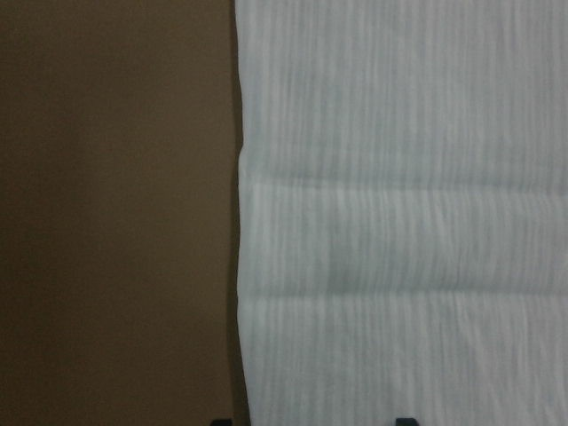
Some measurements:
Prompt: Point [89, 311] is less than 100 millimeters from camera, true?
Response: No.

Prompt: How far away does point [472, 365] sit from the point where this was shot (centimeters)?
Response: 16.2 centimeters.

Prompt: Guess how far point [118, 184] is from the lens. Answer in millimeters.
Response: 158 millimeters.

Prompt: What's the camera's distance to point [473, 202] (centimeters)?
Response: 16.7 centimeters.

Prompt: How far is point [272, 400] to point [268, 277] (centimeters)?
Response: 4.6 centimeters.

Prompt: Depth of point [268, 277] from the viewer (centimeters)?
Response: 15.9 centimeters.

